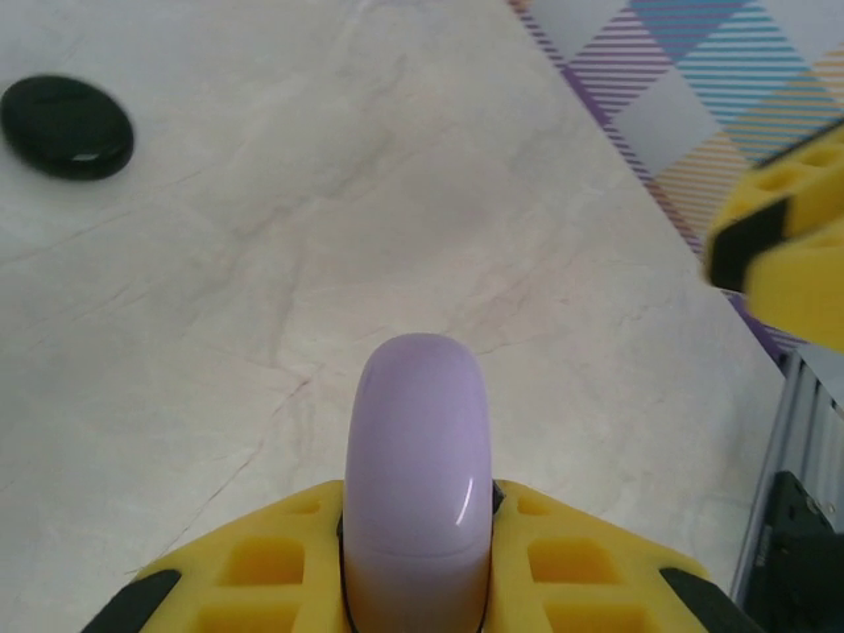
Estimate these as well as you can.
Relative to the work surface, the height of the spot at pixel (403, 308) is 0.000 m.
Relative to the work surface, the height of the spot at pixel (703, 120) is 0.065 m.
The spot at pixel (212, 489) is 0.000 m above the work surface.
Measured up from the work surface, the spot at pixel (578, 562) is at 0.170 m.
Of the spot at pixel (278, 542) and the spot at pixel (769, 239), the spot at pixel (769, 239) is higher.
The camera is 0.221 m above the work surface.
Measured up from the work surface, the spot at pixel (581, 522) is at 0.170 m.
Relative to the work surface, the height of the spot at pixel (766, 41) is 0.148 m.
